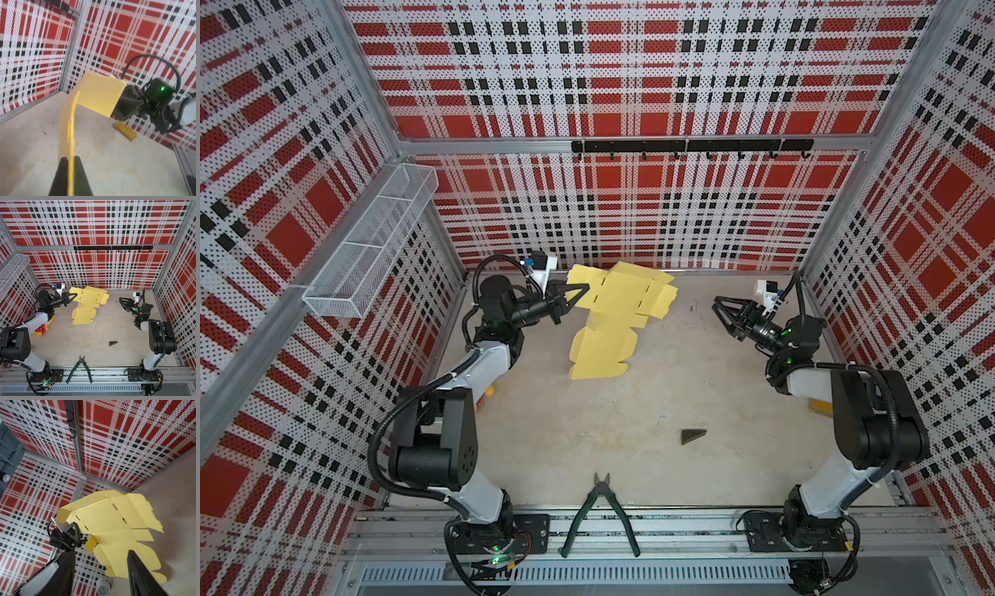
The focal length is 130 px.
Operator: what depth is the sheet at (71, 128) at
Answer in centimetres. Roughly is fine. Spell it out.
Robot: Ten centimetres.
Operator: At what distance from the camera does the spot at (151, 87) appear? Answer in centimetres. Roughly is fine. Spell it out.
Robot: Forty-seven centimetres.
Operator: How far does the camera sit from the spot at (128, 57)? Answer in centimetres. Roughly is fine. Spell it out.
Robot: Seventy-seven centimetres.
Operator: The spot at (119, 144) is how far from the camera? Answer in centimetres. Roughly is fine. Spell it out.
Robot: Sixty-four centimetres.
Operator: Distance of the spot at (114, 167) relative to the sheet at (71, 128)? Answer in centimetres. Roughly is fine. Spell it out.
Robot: Forty-seven centimetres.
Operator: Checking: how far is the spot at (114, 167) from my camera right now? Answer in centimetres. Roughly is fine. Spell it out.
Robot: Fifty-two centimetres.
